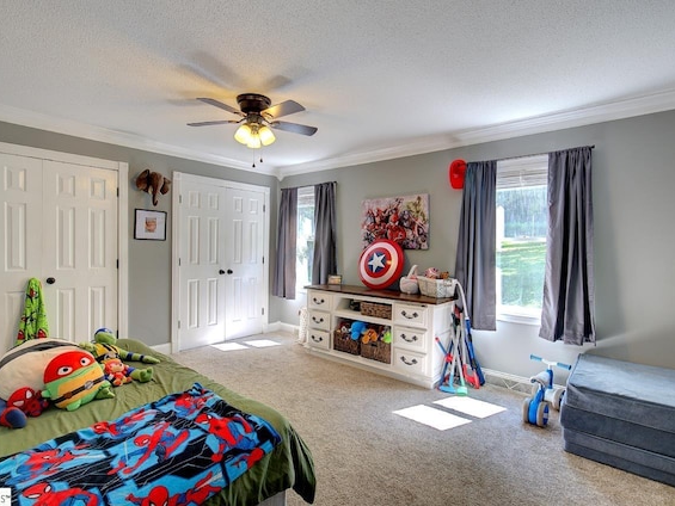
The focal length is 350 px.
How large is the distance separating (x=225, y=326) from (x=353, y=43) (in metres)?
3.89

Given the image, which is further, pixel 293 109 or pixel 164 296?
pixel 164 296

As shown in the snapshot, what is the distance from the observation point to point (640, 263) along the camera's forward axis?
2.71 meters

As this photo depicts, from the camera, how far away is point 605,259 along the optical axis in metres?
2.85

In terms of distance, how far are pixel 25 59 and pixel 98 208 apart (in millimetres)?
1721

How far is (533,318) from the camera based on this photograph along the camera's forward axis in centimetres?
318

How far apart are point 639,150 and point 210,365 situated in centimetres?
437

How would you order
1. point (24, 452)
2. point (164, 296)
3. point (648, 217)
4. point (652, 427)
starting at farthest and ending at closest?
point (164, 296) > point (648, 217) > point (652, 427) > point (24, 452)

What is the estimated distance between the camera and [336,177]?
472 cm

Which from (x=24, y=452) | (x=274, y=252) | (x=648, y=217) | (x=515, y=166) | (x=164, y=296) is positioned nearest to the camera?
(x=24, y=452)

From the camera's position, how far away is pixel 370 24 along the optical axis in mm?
1817

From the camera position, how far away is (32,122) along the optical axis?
127 inches

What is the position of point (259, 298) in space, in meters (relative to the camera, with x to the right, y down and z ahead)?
(-1.15, 0.69, 5.19)

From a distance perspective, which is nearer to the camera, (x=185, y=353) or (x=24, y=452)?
(x=24, y=452)

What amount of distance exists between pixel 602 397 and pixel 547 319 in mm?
901

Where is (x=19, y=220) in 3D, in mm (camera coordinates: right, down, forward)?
(-2902, -299, 3195)

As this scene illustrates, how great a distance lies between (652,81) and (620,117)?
1.35 feet

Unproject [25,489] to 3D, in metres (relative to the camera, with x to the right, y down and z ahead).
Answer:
(-0.86, 0.65, 0.97)

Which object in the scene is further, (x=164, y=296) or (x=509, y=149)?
(x=164, y=296)

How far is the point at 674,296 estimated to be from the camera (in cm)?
258

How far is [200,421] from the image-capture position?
1.35 meters

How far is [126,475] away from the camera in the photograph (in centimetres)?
106

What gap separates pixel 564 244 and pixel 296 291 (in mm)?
3434
